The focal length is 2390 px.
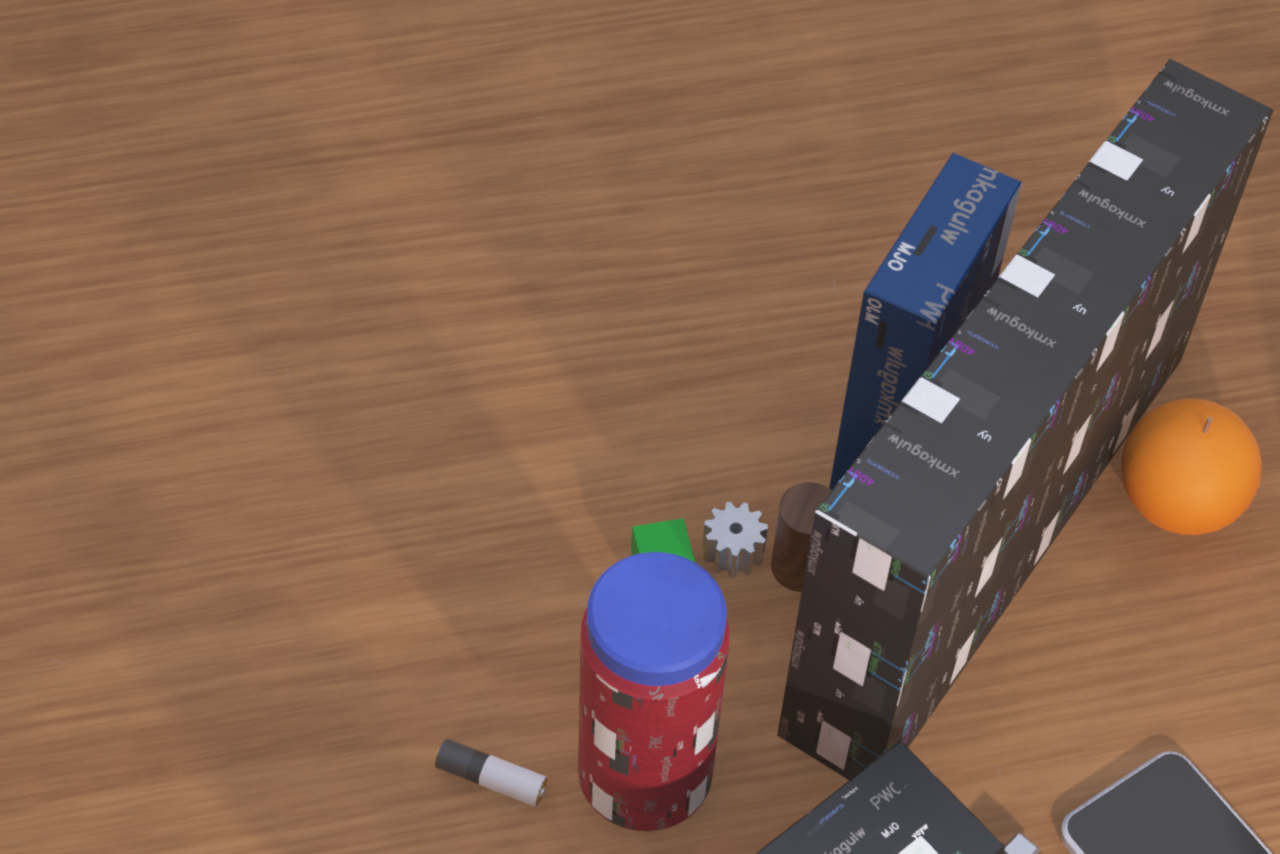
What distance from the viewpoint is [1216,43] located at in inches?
53.81

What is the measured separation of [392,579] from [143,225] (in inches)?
10.21

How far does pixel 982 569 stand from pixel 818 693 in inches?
3.61

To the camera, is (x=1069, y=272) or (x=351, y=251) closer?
(x=1069, y=272)

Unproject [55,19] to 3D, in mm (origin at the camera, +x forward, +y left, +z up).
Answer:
(1349, 330, 230)

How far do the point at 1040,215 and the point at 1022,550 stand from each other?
259mm

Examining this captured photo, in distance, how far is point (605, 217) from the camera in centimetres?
128.0

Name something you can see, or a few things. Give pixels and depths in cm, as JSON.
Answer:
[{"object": "jar", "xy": [651, 690], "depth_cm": 96.8}, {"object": "gear", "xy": [734, 539], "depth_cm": 114.3}]

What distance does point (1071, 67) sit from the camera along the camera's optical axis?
135.3 centimetres

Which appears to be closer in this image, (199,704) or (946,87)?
(199,704)

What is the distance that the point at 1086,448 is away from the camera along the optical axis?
111.0 centimetres

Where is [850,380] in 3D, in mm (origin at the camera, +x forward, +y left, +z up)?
(1081, -95, 21)

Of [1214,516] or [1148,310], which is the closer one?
[1148,310]

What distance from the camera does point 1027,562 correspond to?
1.132 metres

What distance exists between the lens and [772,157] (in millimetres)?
1308

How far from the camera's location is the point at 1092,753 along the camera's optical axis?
110.8 centimetres

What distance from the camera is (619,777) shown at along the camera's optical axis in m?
1.034

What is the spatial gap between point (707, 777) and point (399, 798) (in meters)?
0.141
